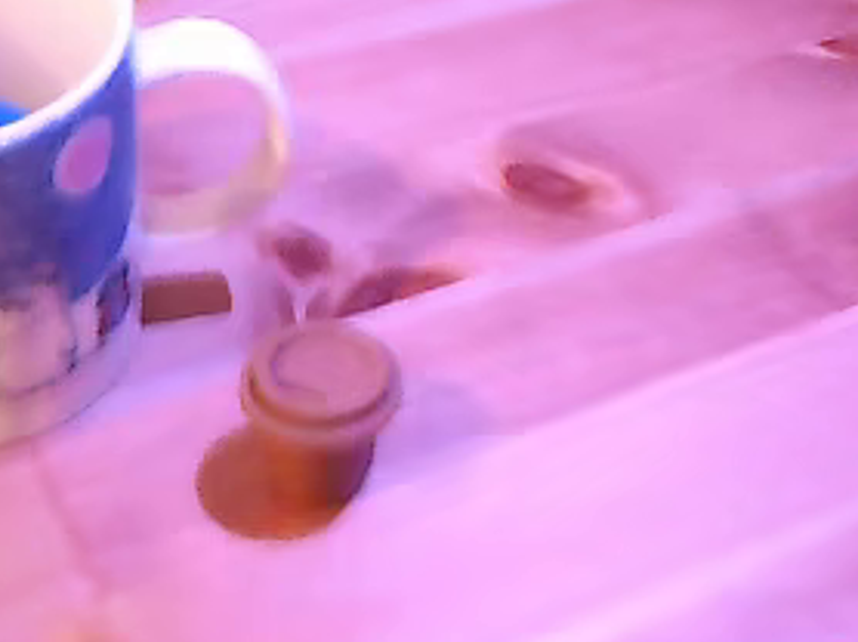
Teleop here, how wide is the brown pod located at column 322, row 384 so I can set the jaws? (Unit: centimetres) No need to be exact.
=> From the image, the width of the brown pod located at column 322, row 384 is estimated at 3 centimetres.
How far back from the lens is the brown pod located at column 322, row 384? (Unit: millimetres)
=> The range from the camera to the brown pod located at column 322, row 384 is 263 millimetres.
